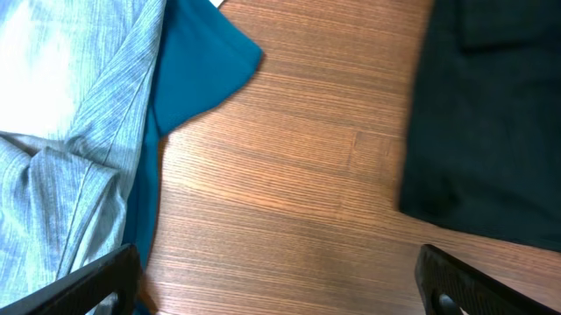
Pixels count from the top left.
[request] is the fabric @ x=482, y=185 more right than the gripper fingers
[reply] yes
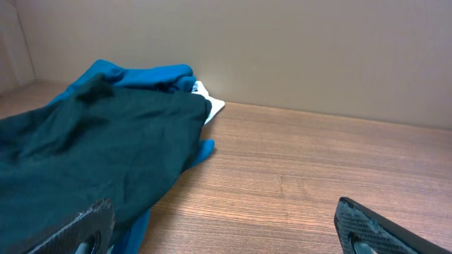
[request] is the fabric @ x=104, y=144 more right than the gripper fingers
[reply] no
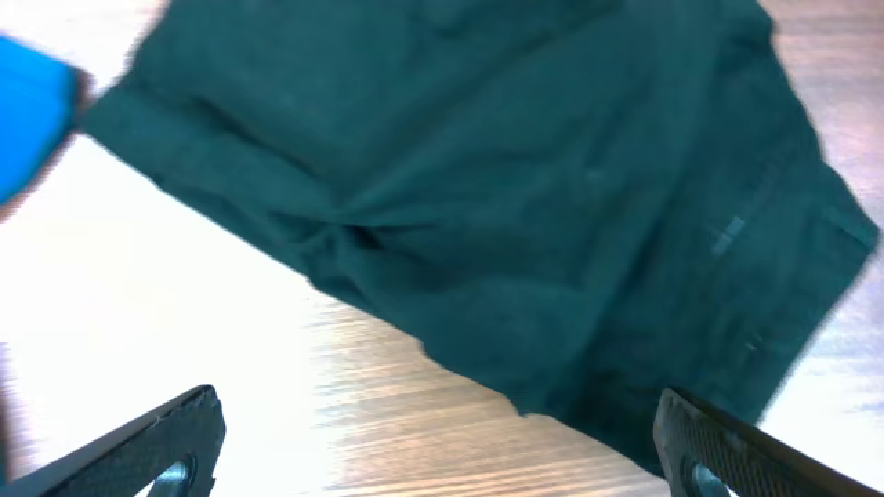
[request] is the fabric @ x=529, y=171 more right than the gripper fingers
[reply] yes
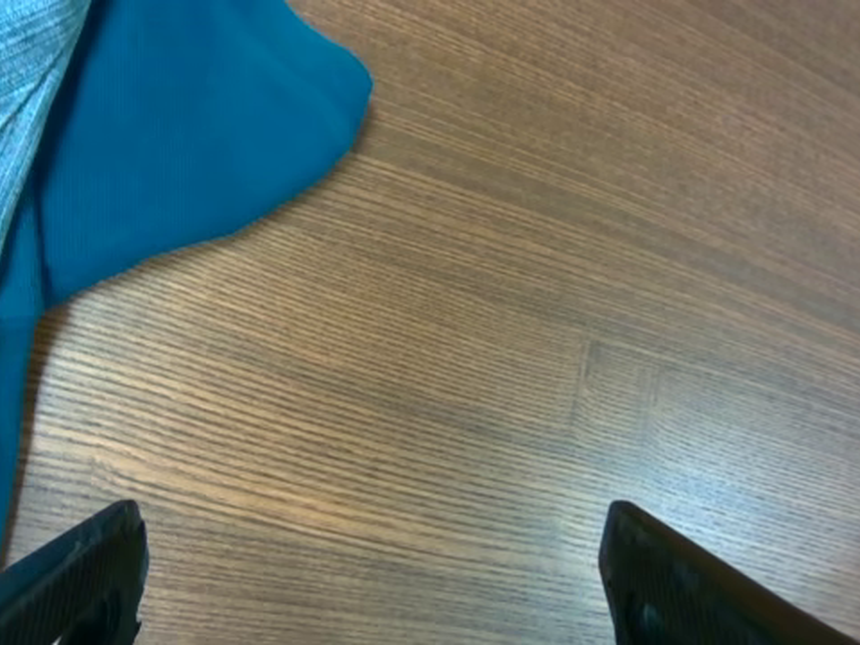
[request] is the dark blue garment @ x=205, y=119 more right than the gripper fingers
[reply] no
